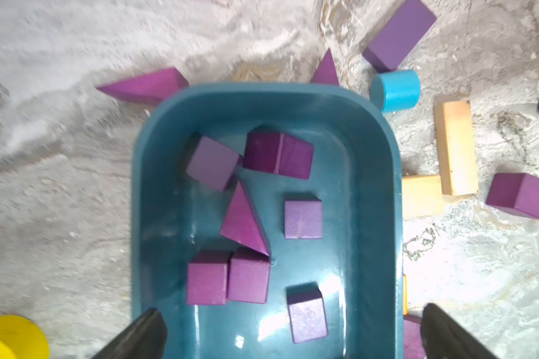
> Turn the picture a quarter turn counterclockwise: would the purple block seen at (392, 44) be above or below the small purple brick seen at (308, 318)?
above
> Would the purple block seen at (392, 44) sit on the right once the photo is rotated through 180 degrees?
no
